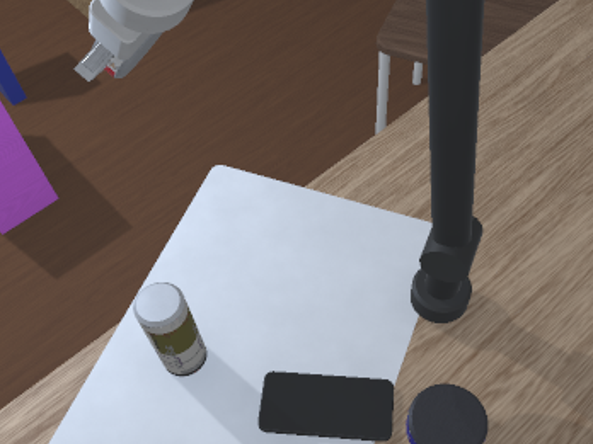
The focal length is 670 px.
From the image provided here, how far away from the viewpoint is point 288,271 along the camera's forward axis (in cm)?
85.5

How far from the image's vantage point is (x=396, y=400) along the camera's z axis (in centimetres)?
74.2

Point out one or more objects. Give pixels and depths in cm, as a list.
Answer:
- can (171,329): 68.2 cm

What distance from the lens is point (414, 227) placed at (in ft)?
2.89

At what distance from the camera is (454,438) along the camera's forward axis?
0.68 metres

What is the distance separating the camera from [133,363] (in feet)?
2.60

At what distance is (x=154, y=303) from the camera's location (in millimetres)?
684

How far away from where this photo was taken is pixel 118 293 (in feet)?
6.23
